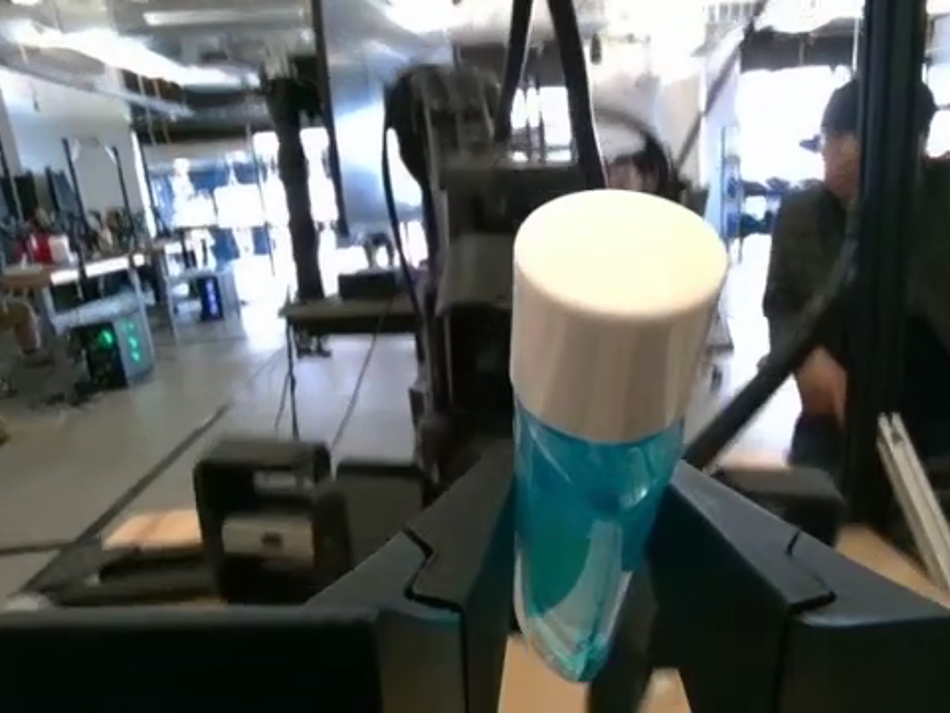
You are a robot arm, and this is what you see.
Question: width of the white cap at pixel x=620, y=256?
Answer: 0.8 inches.

